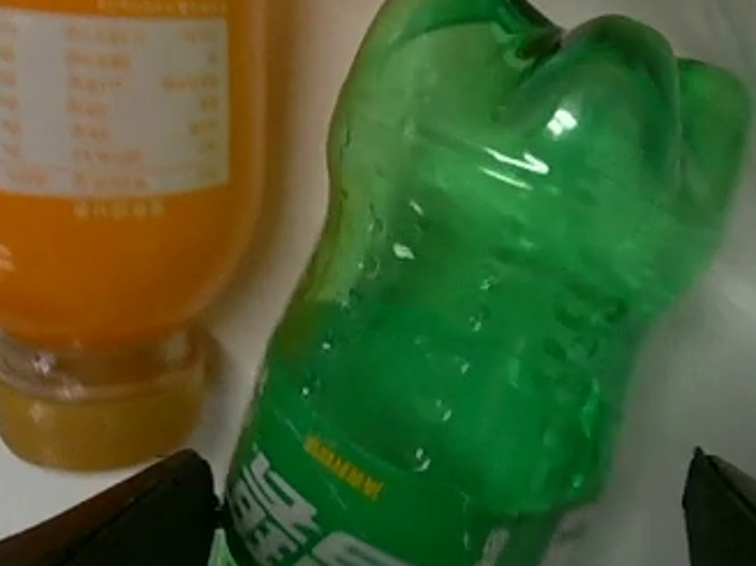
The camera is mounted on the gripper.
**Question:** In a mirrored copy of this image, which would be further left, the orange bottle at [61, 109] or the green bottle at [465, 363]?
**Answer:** the green bottle

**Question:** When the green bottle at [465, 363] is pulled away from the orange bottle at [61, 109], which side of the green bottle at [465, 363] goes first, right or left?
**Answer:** right

